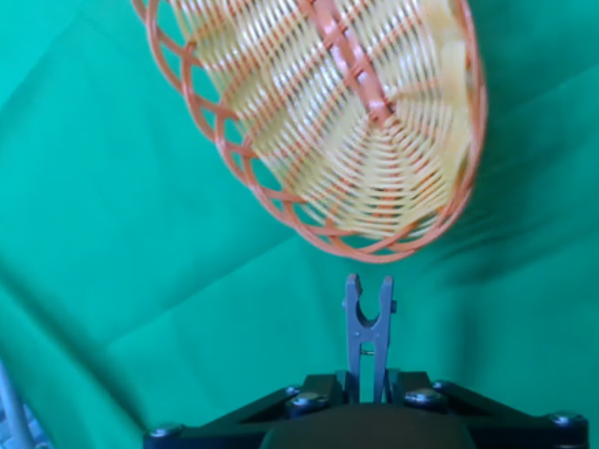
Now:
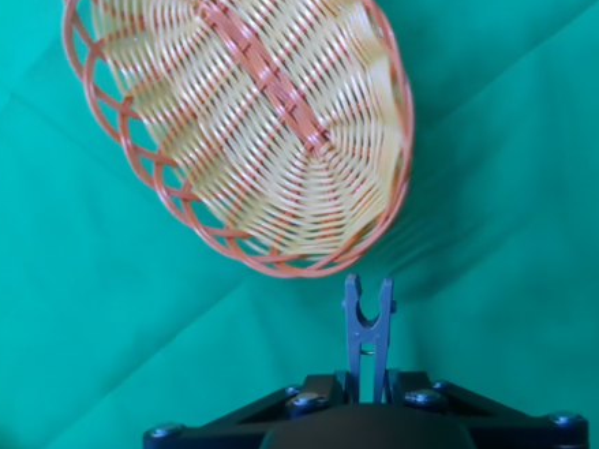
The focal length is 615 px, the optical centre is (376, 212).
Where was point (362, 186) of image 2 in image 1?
[425, 168]
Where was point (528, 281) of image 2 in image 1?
[590, 287]
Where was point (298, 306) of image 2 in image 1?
[350, 266]
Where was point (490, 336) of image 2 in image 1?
[541, 331]
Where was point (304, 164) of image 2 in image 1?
[367, 133]
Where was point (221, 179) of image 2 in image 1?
[282, 137]
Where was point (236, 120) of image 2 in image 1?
[300, 76]
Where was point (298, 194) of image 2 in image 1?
[358, 163]
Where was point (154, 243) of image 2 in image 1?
[215, 182]
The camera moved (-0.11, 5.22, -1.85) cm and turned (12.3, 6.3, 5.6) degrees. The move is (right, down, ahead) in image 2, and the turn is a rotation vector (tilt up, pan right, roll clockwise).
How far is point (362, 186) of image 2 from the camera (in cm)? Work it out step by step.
Same point in image 1: (425, 168)
Lens distortion: small
With the camera's turn undone = (425, 168) rotated by (-12.3, -6.3, -5.6) degrees = (359, 299)
Disparity in y = 299 - 186 = 113 px
Pixels from centre = 299 - 212 = 87 px
Depth = (focal length * move down - pixels from centre * move ahead) / disparity = (615 * 5.22 - 87 * (-1.85)) / 113 = (3210.3 - (-160.95)) / 113 = 3371.25 / 113 = 29.8 cm
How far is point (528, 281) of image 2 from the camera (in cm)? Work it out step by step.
Same point in image 1: (590, 287)
Lens distortion: small
With the camera's turn undone = (590, 287) rotated by (-12.3, -6.3, -5.6) degrees = (537, 403)
Disparity in y = 403 - 281 = 122 px
Pixels from centre = 403 - 212 = 191 px
Depth = (focal length * move down - pixels from centre * move ahead) / disparity = (615 * 5.22 - 191 * (-1.85)) / 122 = (3210.3 - (-353.35)) / 122 = 3563.65 / 122 = 29.2 cm
